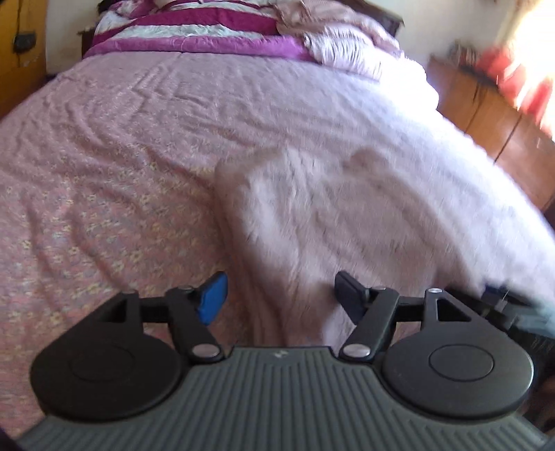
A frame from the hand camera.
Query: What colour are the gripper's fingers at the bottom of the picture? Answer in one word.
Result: Black
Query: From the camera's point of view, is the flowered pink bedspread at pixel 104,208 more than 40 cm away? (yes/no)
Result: No
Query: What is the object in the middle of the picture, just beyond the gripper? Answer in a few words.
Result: A crumpled pinkish-grey cloth
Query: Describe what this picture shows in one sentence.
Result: A black gripper is held over a bed with a patterned pinkish cover, where a crumpled piece of plain cloth lies in front of it and more fabric is piled at the far end.
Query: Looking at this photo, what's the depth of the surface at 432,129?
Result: Roughly 79.9 cm
